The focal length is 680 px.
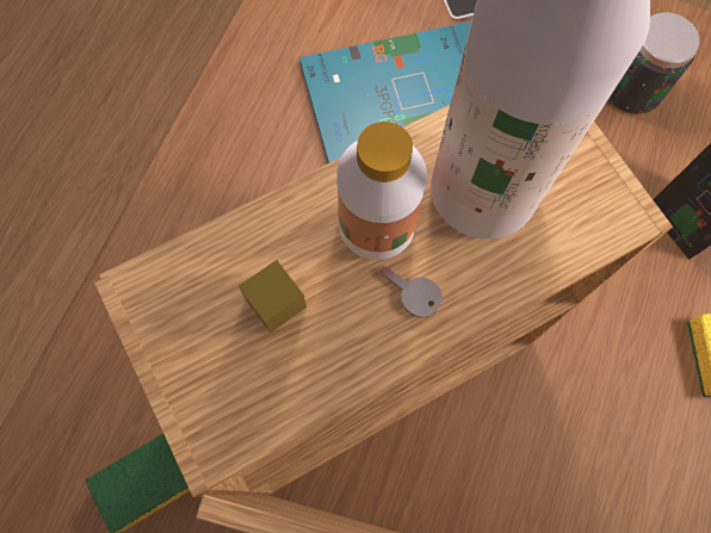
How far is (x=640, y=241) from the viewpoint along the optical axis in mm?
461

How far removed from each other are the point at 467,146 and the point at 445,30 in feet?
2.099

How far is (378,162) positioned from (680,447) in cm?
61.8

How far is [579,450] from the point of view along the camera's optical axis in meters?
0.777

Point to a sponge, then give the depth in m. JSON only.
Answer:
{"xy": [137, 484], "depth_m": 0.724}

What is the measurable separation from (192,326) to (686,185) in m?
0.619

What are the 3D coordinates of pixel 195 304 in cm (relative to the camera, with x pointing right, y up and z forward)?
(-10.5, -2.5, 44.4)

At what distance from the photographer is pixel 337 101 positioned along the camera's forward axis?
2.980ft

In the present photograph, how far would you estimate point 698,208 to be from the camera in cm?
78.8

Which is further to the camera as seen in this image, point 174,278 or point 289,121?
point 289,121

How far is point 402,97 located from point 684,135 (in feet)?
1.272

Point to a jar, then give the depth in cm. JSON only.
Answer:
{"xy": [657, 63], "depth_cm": 82.0}

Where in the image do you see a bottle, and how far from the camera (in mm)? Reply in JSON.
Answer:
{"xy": [379, 191], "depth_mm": 373}

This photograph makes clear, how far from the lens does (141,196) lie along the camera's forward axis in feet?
2.871

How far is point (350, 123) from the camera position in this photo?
0.898 m

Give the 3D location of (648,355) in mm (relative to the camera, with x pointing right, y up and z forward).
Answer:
(356, -109, 813)

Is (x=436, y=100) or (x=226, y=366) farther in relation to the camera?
(x=436, y=100)

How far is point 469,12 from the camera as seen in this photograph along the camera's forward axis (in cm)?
96.4

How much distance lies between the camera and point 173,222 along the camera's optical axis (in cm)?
86.4
